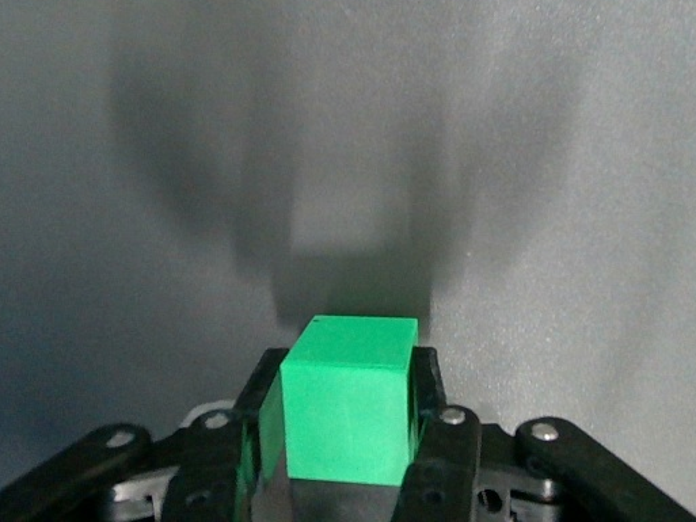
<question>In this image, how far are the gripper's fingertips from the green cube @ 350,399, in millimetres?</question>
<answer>My estimate: 32 mm.</answer>
